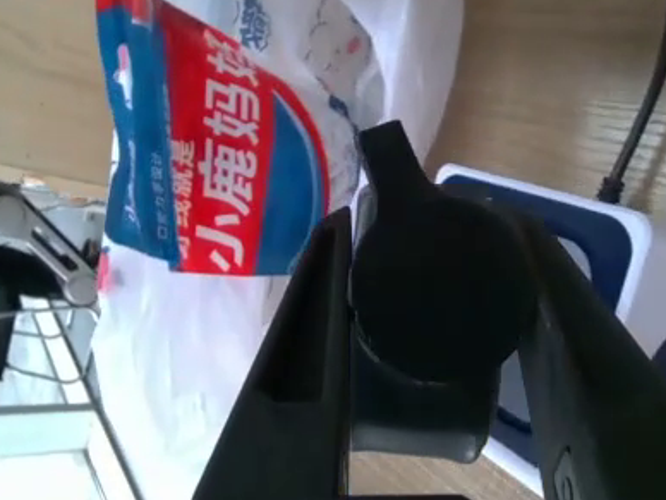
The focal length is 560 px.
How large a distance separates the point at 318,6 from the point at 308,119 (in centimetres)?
10.4

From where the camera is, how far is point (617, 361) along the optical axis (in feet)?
0.260

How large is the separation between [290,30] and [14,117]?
0.445m

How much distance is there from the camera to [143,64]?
0.266 m

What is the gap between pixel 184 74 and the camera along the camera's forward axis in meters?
0.300

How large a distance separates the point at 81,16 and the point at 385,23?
0.540 m

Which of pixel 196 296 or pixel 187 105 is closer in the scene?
pixel 187 105

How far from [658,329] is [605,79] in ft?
0.407

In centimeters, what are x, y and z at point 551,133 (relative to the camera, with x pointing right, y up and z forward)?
(10.6, 5.6, 26.3)

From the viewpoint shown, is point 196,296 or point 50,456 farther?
point 50,456

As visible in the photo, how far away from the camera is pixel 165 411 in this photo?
0.331m

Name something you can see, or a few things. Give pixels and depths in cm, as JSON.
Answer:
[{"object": "pot", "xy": [423, 322], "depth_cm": 9.0}, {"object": "scanner", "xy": [610, 260], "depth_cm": 16.8}]

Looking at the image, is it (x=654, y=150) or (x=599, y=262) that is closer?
(x=599, y=262)

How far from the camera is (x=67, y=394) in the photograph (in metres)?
2.954

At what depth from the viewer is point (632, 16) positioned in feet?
0.793

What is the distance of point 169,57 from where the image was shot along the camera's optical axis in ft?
0.963

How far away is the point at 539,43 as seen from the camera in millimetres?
278

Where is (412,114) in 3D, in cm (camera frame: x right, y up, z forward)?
(3.7, 6.2, 25.5)
